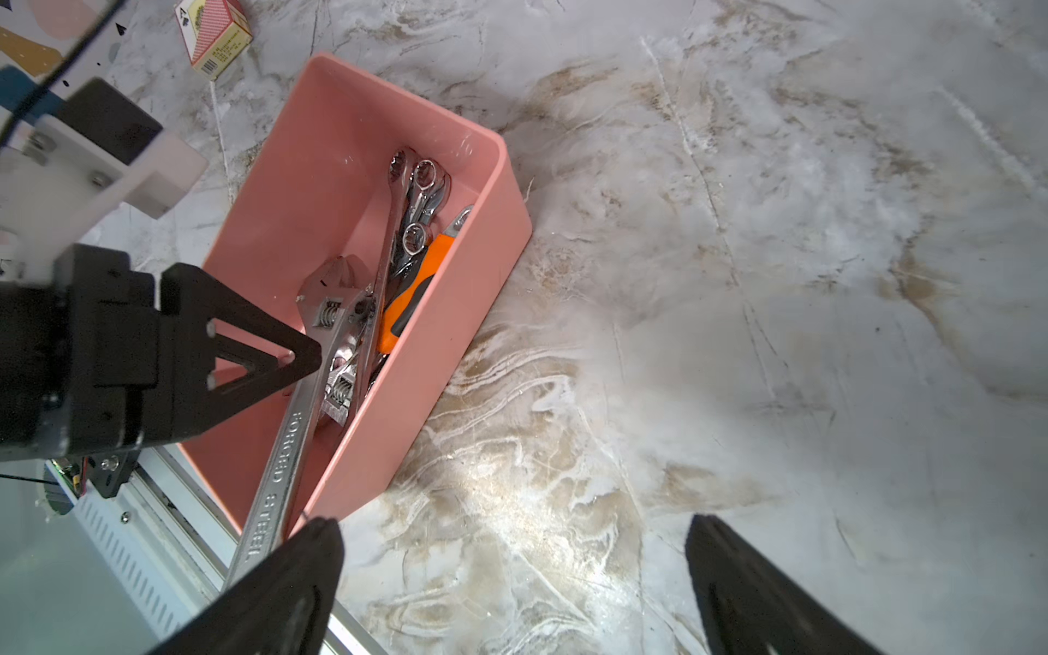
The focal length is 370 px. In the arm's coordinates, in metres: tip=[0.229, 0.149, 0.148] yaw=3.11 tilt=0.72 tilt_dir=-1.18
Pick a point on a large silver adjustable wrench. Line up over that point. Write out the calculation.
Large silver adjustable wrench: at (296, 431)
Spot straight below the gripper: (594, 459)
Offset right in the image ~ -0.160 m
Offset up in the image ~ 0.014 m
Image right, in the arm's axes = (cos(yaw), sin(yaw)) = (cos(3.11), sin(3.11)) = (-1.000, 0.032)
Image up, in the arm's axes = (-sin(yaw), cos(yaw)) = (-0.032, -1.000)
Move = offset right * image right + offset up * image up = -0.160 * (-1.000, 0.032) + 0.014 * (-0.032, -1.000) = (0.160, -0.019) m
Target = tip + move = (0.229, 0.149) + (0.160, -0.019) = (0.389, 0.130) m
Distance to move = sqrt(0.160**2 + (-0.019)**2) = 0.161 m
Already lined up (within 0.02 m)? 0.161 >= 0.02, so no
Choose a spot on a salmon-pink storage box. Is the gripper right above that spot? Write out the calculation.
Salmon-pink storage box: at (317, 170)
Spot straight below the gripper: (594, 459)
Offset right in the image ~ -0.177 m
Offset up in the image ~ 0.177 m
Image right, in the arm's axes = (cos(yaw), sin(yaw)) = (cos(3.11), sin(3.11)) = (-1.000, 0.032)
Image up, in the arm's axes = (-sin(yaw), cos(yaw)) = (-0.032, -1.000)
Move = offset right * image right + offset up * image up = -0.177 * (-1.000, 0.032) + 0.177 * (-0.032, -1.000) = (0.171, -0.183) m
Target = tip + move = (0.229, 0.149) + (0.171, -0.183) = (0.400, -0.034) m
Distance to move = sqrt(0.171**2 + (-0.183)**2) = 0.250 m
Lined up (within 0.02 m)? 0.250 >= 0.02, so no
